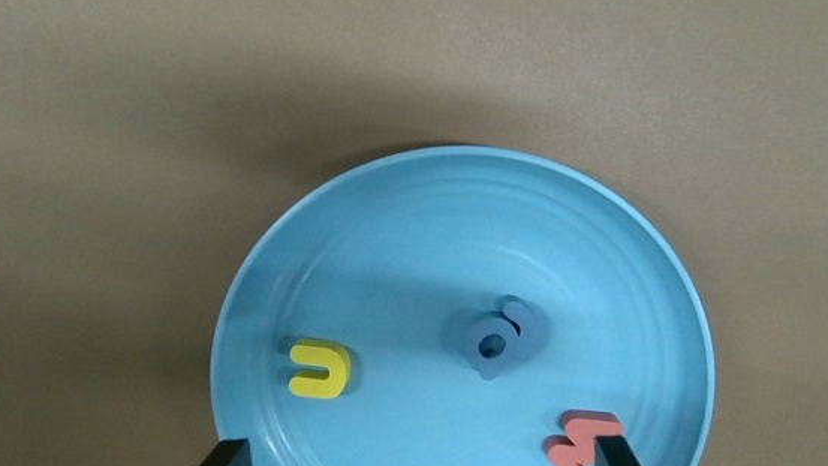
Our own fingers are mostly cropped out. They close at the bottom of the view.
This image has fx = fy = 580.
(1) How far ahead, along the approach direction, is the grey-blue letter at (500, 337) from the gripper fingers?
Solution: 3.0 inches
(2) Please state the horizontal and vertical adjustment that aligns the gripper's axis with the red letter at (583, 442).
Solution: 2.5 inches right and 1.5 inches down
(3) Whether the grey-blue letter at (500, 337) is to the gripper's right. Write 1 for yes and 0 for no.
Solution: 1
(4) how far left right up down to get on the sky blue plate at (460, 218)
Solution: 0.4 inches right and 2.3 inches up
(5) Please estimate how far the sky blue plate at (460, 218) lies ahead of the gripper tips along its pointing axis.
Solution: 2.9 inches
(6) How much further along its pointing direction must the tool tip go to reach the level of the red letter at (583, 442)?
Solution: 3.1 inches
